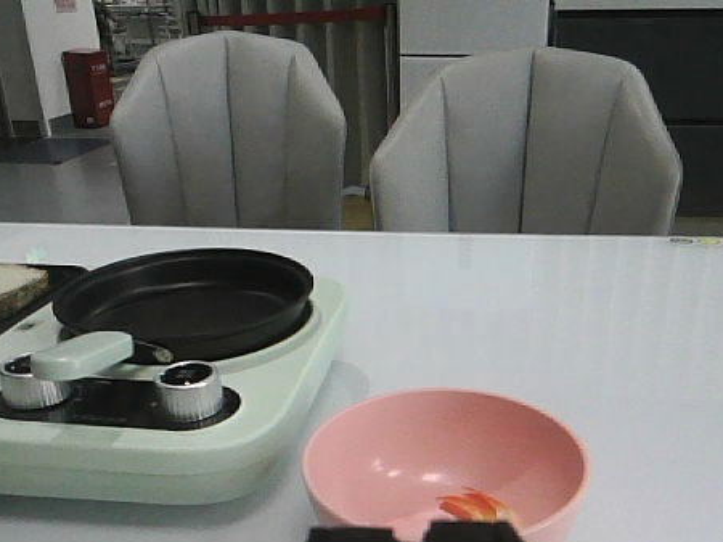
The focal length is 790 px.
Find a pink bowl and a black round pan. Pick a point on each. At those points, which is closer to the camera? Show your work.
Pink bowl: pixel (388, 457), depth ≈ 41.6 cm
Black round pan: pixel (201, 304), depth ≈ 55.5 cm
Depths: 41.6 < 55.5
Closer: pink bowl
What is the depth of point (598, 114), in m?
1.235
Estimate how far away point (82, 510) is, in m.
0.428
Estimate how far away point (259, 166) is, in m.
1.751
